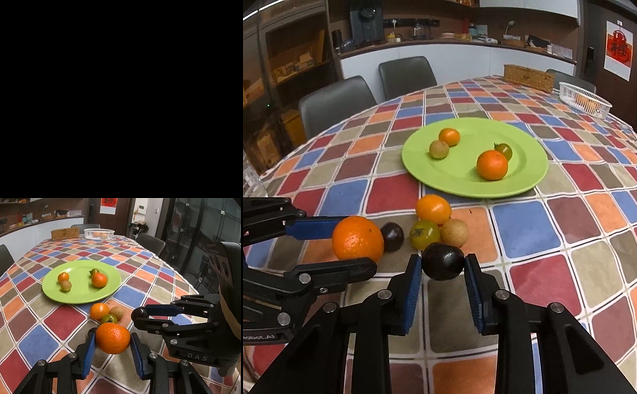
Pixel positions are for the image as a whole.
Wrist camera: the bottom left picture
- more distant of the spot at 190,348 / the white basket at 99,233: The white basket at 99,233.
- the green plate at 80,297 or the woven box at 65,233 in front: The green plate.
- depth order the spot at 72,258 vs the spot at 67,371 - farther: The spot at 72,258.
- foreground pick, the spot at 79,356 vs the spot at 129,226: The spot at 79,356.
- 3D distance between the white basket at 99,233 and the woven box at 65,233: 319 millimeters.
